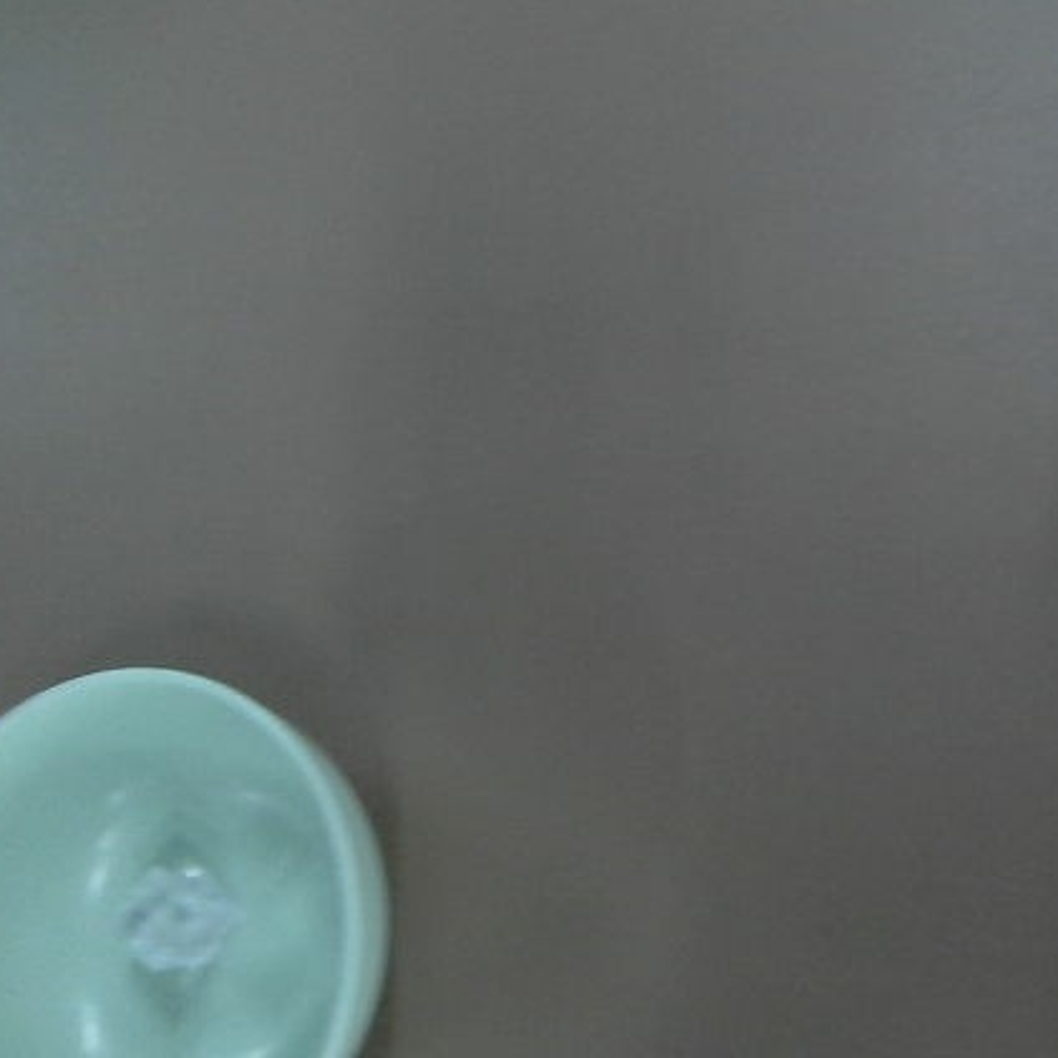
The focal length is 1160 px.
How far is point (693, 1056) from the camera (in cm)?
29.8
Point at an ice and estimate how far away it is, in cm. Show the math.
Location: (177, 918)
Opposite edges: (151, 967), (206, 871)
Apparent size = √((206 − 151)² + (967 − 871)²) = 111 px
Physical size ≈ 3.0 cm
Distance = focal length × physical size / apparent size = 1160 × 3.0 / 111 = 31.4 cm
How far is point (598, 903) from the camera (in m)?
0.312
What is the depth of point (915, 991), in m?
0.291
